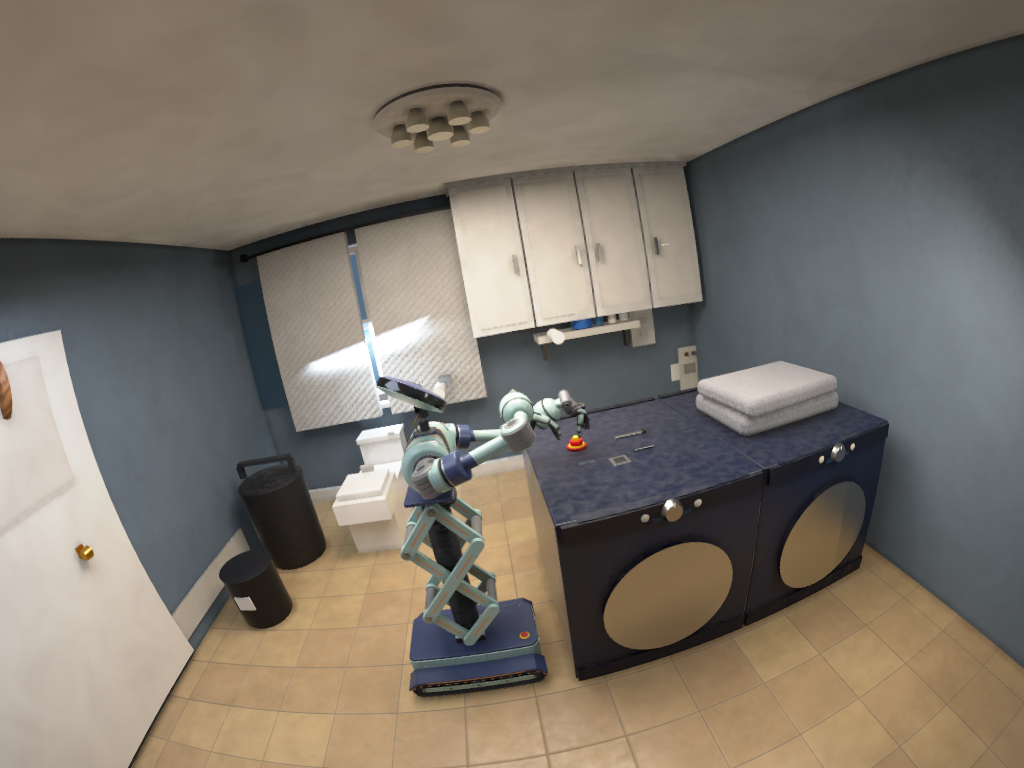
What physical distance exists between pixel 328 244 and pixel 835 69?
371.2 cm

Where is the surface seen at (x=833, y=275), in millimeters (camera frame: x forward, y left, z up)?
(2002, -1890, 638)

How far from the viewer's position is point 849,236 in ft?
5.88

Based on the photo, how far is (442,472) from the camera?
136.6 centimetres

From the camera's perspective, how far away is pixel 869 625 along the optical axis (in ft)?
4.56

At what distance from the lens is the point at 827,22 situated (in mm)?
855

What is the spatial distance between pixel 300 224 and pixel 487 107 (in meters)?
2.39

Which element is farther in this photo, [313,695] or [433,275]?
[433,275]

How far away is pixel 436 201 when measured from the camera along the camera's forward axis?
3.52 meters

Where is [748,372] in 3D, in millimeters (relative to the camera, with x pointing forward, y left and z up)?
(2129, -1294, 63)

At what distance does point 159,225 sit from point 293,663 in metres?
2.77

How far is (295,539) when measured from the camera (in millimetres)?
2813

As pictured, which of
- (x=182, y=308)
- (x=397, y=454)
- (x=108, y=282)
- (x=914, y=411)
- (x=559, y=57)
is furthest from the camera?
(x=397, y=454)

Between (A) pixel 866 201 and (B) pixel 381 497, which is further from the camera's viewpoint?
(B) pixel 381 497

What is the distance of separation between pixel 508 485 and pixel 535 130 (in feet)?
9.39

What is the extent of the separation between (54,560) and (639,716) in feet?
9.01

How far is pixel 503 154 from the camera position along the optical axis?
260.8 cm

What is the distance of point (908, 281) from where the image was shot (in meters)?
1.45

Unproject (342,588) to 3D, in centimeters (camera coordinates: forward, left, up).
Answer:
(258.9, 116.3, -140.3)

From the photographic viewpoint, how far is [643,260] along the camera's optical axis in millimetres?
3435

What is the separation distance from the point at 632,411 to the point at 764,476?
1.00m

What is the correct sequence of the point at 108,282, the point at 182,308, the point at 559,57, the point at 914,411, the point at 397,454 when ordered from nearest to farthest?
the point at 559,57, the point at 914,411, the point at 108,282, the point at 182,308, the point at 397,454
